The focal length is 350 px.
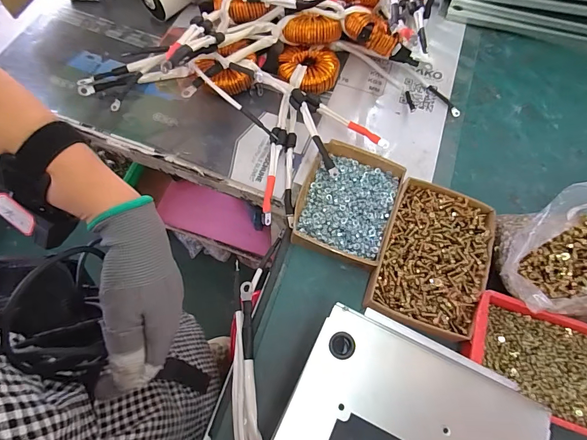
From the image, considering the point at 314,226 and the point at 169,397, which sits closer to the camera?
the point at 169,397

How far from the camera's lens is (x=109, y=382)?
0.288 metres

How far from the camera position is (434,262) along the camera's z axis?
1.640ft

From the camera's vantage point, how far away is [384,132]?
62.9 cm

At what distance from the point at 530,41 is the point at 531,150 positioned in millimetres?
267

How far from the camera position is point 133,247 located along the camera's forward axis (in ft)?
0.866

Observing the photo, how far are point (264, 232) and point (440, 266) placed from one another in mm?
531

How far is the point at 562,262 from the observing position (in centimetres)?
48.1

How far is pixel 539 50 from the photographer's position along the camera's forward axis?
71.0 cm

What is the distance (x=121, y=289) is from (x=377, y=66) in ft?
2.036

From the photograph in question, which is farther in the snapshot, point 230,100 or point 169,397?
point 230,100

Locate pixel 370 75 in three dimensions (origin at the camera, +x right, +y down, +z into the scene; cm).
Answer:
(14.8, -27.8, 67.0)

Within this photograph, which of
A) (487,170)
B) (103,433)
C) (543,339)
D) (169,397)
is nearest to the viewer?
(103,433)

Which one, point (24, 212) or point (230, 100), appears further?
point (230, 100)

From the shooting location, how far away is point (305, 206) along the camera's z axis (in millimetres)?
551

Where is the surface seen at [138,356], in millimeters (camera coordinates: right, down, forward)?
(-118, 104, 266)

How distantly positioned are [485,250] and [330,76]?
0.386m

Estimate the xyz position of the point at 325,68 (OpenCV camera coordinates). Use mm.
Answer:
(58, -270, 619)

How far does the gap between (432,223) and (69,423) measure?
1.565ft

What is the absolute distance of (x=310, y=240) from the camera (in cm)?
50.9

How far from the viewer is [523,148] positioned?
2.058 feet

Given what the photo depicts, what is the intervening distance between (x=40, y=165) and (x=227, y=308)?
1.028m

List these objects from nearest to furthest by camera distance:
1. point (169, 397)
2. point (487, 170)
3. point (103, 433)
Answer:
point (103, 433), point (169, 397), point (487, 170)
